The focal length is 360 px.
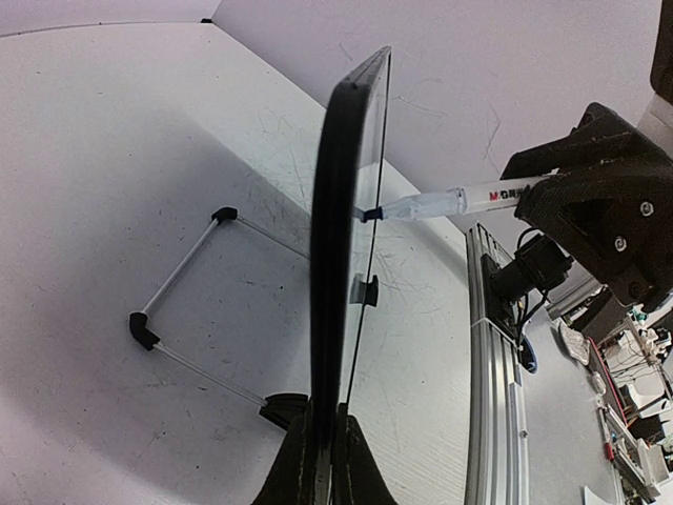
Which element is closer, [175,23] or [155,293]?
[155,293]

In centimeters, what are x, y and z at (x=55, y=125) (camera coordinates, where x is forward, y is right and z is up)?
(25.0, -25.0, 11.0)

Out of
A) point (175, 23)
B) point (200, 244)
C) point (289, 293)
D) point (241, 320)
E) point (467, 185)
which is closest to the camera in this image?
point (241, 320)

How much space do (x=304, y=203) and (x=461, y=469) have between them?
1.112ft

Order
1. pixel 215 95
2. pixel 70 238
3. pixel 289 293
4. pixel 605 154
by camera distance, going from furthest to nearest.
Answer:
pixel 215 95 → pixel 289 293 → pixel 70 238 → pixel 605 154

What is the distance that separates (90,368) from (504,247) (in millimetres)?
798

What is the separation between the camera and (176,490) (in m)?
0.154

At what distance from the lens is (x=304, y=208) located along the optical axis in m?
0.410

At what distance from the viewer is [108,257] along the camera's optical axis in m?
0.220

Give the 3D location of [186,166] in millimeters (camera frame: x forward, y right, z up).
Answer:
(329, -139, 78)

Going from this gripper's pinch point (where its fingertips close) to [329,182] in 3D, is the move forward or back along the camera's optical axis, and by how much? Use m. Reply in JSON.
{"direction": "back", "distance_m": 0.038}

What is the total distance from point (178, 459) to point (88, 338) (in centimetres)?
8.9

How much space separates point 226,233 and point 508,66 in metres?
0.602

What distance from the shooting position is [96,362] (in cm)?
17.3

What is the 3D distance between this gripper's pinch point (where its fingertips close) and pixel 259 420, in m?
0.146

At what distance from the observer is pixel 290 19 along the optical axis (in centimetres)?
65.9

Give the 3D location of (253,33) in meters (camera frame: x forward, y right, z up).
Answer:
(0.693, -0.165, 0.475)

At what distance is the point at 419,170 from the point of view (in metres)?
0.714

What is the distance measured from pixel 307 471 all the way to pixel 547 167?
0.464 ft

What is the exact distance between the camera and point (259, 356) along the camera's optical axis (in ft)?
0.822

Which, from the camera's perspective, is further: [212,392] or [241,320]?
[241,320]

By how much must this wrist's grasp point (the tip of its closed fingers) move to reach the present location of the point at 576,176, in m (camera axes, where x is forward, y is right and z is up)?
(0.022, 0.097, 0.079)

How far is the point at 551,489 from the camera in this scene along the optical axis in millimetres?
342

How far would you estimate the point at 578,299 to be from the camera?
0.736 m

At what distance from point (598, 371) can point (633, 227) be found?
96.2cm

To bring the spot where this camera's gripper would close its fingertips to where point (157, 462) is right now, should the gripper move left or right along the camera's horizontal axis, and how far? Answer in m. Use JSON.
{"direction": "left", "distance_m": 0.095}

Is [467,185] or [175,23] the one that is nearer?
[175,23]
